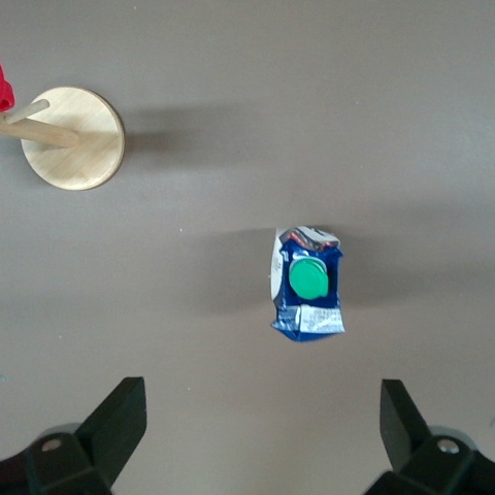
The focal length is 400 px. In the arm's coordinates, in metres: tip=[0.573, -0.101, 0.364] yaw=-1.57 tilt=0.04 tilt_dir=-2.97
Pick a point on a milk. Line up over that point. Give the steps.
Milk: pixel (308, 279)
Going straight down, the gripper lands at: (275, 294)
Error right in the image ~ 0.029 m
Error up in the image ~ 0.019 m
Image right, in the arm's axes = (cos(yaw), sin(yaw)) = (cos(-1.57), sin(-1.57)) = (0.001, -1.000)
Image up, in the arm's axes = (-sin(yaw), cos(yaw)) = (1.000, 0.001)
Move = error right * image right + error up * image up = 0.029 * (0.001, -1.000) + 0.019 * (1.000, 0.001) = (0.019, -0.029) m
New position = tip + move = (0.573, -0.101) + (0.019, -0.029) = (0.592, -0.130) m
Length of the move = sqrt(0.019**2 + (-0.029)**2) = 0.035 m
Lined up already (within 0.02 m)? 0.035 >= 0.02, so no
